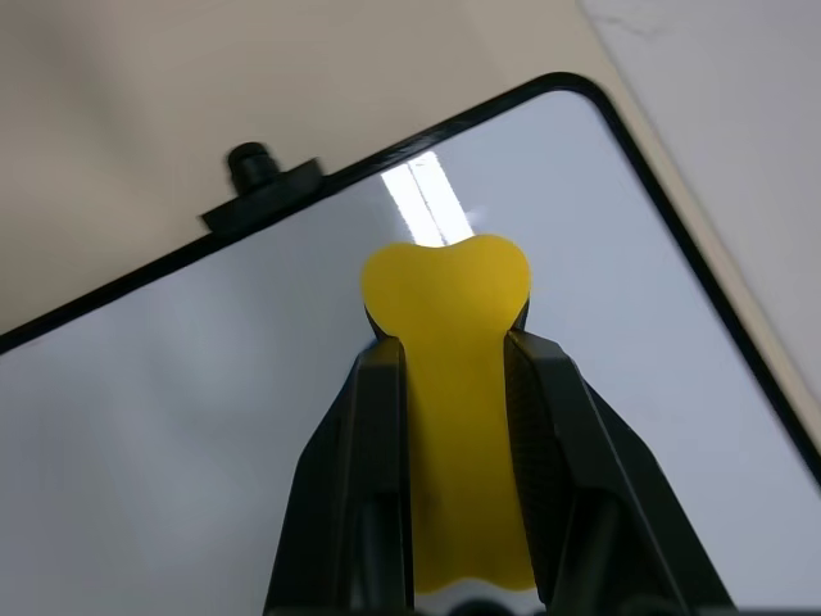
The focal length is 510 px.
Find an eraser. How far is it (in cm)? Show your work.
Location: (449, 386)
Opposite edges: (445, 247), (458, 581)
Apparent size = √((458 - 445)² + (581 - 247)²) = 334 px
Actual size ≈ 6.1 cm
Distance from the camera = focal length × actual size / apparent size = 510 × 6.1 / 334 = 9.3 cm
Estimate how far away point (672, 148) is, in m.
0.131
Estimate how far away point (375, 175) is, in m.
0.119
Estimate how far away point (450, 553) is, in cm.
8.7
